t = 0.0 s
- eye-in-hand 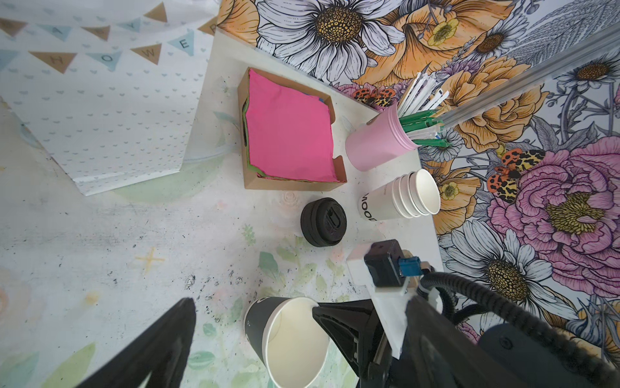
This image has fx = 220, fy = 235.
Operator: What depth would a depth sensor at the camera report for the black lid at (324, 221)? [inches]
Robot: 16.3 inches
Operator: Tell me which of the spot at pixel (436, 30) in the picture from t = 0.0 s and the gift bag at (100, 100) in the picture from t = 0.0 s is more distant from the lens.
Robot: the spot at pixel (436, 30) in the picture from t = 0.0 s
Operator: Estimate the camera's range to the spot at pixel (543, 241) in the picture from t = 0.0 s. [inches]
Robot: 23.2 inches
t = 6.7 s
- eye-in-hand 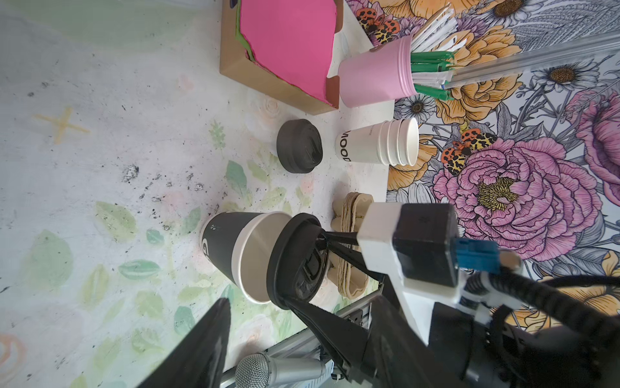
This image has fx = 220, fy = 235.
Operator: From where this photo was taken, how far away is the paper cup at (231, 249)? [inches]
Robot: 8.3 inches
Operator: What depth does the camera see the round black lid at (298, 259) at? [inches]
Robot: 7.6 inches
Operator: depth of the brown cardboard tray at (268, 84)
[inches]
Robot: 12.3 inches
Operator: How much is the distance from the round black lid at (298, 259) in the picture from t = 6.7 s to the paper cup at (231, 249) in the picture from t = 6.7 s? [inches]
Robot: 2.7 inches
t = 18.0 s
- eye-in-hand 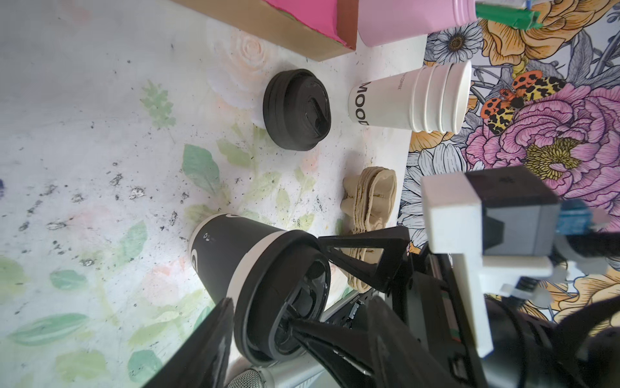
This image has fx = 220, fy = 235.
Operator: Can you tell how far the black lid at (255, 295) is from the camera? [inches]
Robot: 5.2 inches
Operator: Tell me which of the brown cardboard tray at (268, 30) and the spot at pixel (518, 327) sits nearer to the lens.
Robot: the spot at pixel (518, 327)
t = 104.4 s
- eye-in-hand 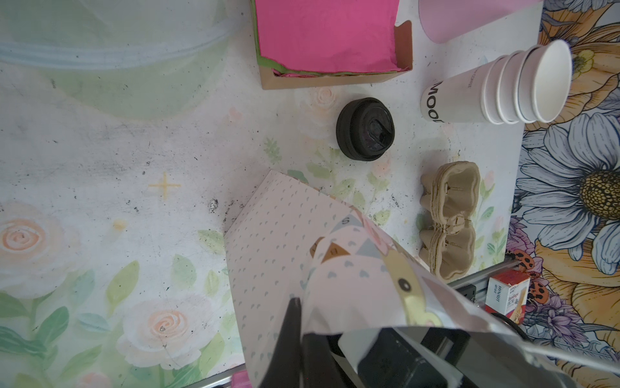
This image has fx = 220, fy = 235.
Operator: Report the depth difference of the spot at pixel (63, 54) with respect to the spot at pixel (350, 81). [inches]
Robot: -4.1 inches
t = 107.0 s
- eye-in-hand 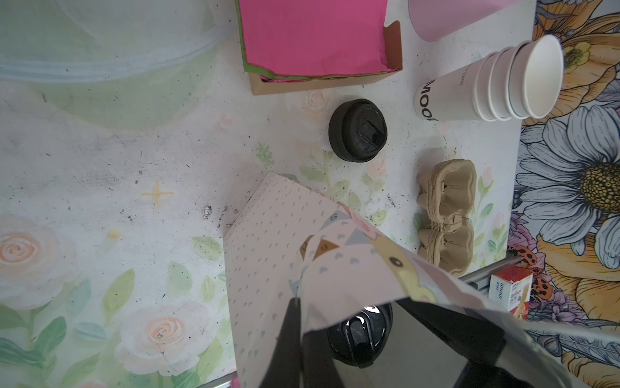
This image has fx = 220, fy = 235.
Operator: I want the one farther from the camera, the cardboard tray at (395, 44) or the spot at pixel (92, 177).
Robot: the cardboard tray at (395, 44)
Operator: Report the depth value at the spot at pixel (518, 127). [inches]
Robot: 21.7 inches
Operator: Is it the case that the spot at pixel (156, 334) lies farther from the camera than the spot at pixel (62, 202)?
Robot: yes
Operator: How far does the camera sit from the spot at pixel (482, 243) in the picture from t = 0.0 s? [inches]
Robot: 27.4 inches
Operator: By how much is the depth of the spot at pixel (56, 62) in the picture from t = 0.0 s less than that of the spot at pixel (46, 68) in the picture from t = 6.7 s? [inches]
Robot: 2.2 inches
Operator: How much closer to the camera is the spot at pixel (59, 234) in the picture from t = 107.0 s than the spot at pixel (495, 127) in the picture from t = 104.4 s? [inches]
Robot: 10.7 inches
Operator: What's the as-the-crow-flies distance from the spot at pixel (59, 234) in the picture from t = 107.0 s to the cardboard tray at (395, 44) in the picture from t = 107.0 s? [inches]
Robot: 18.4 inches
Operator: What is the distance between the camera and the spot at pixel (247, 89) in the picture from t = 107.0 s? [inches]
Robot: 11.3 inches
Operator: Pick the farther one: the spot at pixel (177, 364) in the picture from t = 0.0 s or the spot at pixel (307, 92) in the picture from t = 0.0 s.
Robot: the spot at pixel (307, 92) in the picture from t = 0.0 s
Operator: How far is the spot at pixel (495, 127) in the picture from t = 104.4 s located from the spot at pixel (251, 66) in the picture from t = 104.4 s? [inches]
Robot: 22.2 inches
